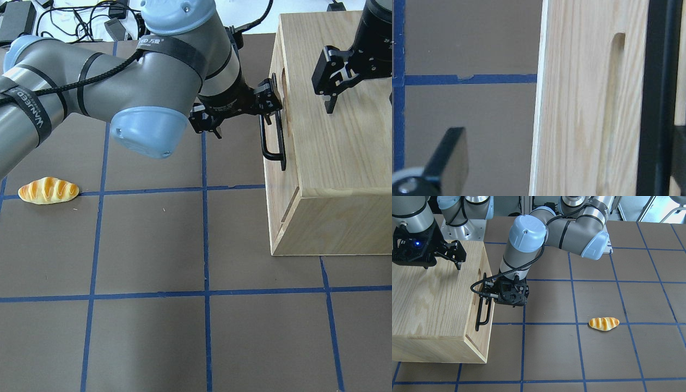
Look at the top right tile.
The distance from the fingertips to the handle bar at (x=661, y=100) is 4.9 cm.
